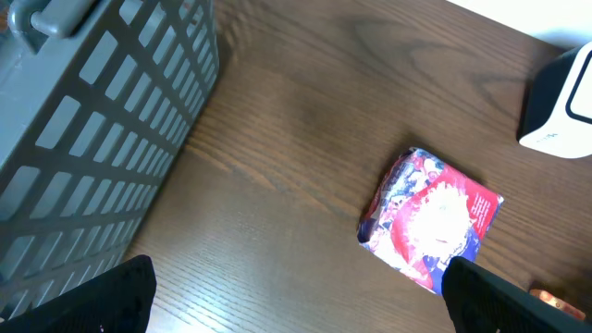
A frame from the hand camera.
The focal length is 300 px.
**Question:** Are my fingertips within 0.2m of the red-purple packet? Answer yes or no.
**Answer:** no

